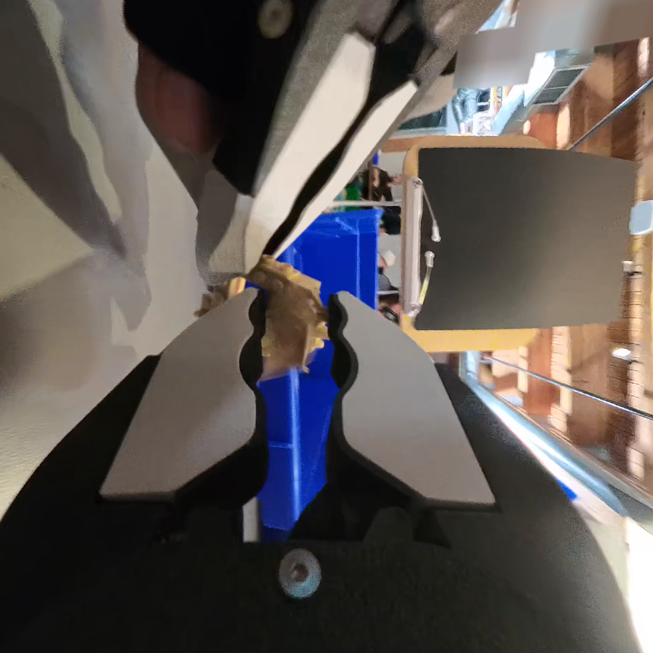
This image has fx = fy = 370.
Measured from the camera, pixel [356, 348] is 10.0 centimetres away.
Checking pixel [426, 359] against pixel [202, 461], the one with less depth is pixel [202, 461].
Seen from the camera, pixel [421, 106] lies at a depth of 218.3 centimetres.
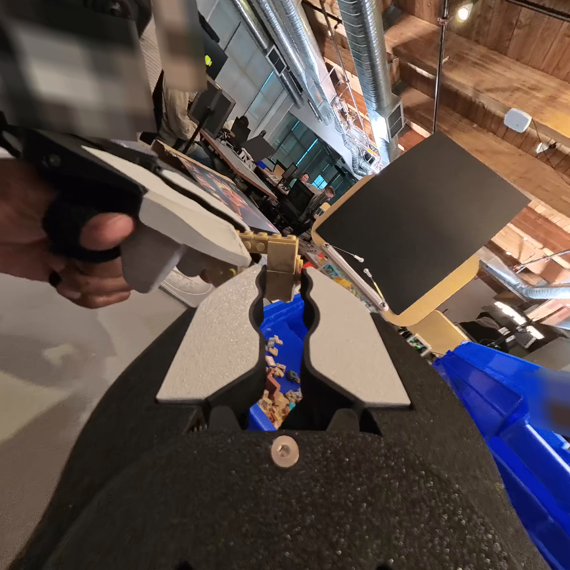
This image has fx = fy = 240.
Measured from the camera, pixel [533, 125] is 257.8 centimetres away.
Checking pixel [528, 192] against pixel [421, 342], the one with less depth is pixel [421, 342].
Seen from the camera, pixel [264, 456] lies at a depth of 4.9 centimetres.
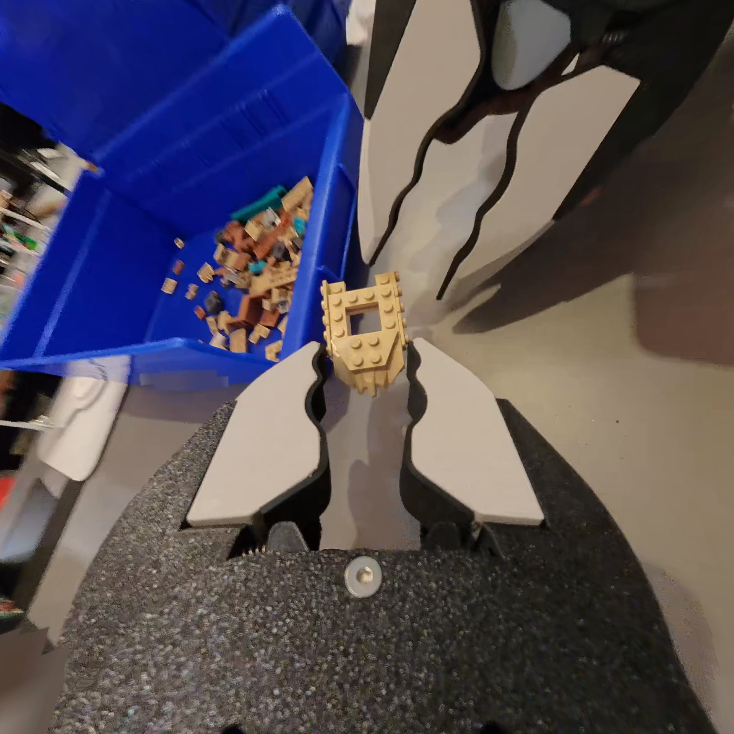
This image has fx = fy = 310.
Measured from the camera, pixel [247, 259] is 27.6 centimetres away.
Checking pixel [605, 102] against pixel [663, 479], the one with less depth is pixel [605, 102].
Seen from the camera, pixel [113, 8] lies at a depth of 20.3 centimetres.
